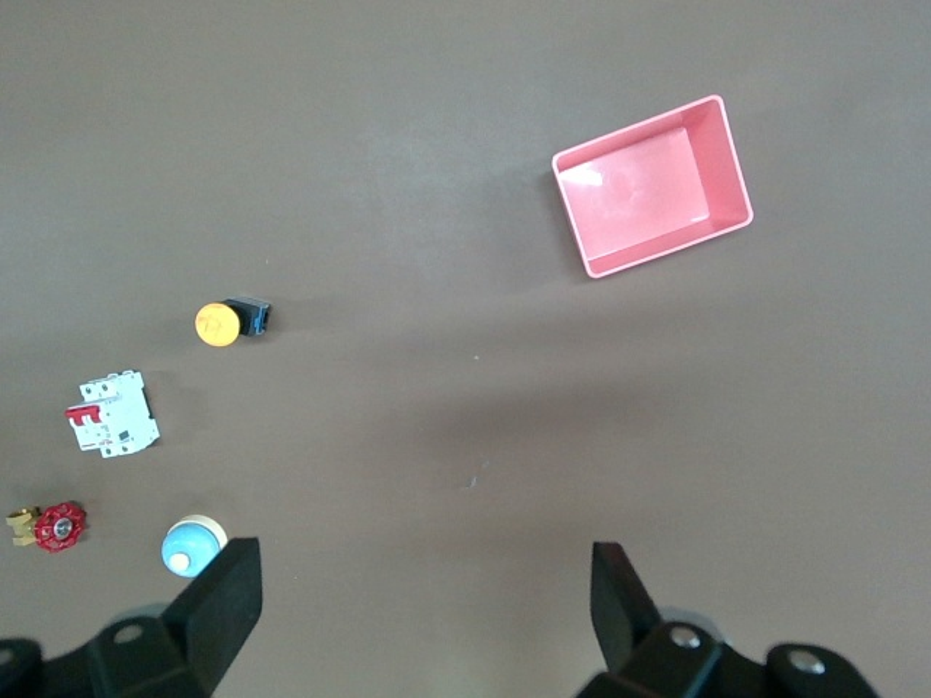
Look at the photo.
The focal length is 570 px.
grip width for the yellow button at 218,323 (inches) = 1.5
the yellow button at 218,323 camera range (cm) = 49.5
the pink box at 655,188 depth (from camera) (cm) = 52.9
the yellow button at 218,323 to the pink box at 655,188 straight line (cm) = 41.8
